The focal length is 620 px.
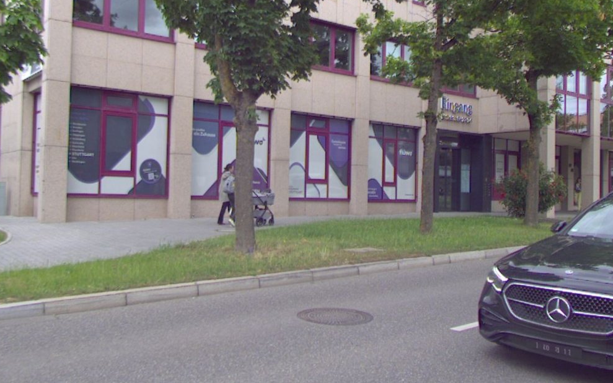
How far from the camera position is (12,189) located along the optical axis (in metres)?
18.7

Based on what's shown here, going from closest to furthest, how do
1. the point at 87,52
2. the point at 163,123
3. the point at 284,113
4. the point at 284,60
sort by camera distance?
the point at 284,60, the point at 87,52, the point at 163,123, the point at 284,113

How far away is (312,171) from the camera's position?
2206cm

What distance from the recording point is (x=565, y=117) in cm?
2617

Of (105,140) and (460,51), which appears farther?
(105,140)

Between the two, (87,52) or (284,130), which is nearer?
(87,52)

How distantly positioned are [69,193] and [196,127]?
4.39 m

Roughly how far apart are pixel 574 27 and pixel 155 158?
12815 mm

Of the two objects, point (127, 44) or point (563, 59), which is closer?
point (127, 44)

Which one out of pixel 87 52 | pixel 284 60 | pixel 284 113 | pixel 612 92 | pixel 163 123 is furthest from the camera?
pixel 612 92

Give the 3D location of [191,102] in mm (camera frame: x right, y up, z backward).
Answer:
(-3522, 2603, -18506)

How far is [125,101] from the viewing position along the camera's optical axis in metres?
17.7

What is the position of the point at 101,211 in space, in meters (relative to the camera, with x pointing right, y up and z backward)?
(-5.83, -0.53, -17.24)

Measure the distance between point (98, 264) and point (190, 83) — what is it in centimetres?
1007

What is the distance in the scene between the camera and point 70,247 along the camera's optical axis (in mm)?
12017

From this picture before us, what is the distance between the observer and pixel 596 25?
1832cm

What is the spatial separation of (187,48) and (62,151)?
16.0 feet

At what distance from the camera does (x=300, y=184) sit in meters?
21.7

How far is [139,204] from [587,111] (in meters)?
19.8

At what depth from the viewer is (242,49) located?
35.7 feet

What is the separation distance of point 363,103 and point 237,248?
13.3 meters

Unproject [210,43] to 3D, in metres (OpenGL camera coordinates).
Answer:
(-1.97, 2.90, -12.38)

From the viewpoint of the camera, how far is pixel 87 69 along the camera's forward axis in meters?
16.7
